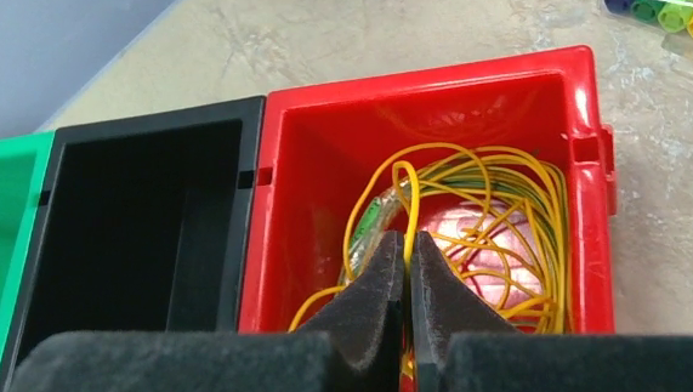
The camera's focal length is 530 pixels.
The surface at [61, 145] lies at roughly 259 millimeters from the camera.
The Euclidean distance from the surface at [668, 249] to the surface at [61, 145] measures 269 millimeters.
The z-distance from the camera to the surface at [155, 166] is 272 millimeters.
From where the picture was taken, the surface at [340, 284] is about 224 millimeters away.
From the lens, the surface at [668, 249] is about 195 millimeters away.
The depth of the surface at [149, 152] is 254 millimeters.
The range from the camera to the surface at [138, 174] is 279 millimeters.
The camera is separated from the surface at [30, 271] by 245 millimeters.
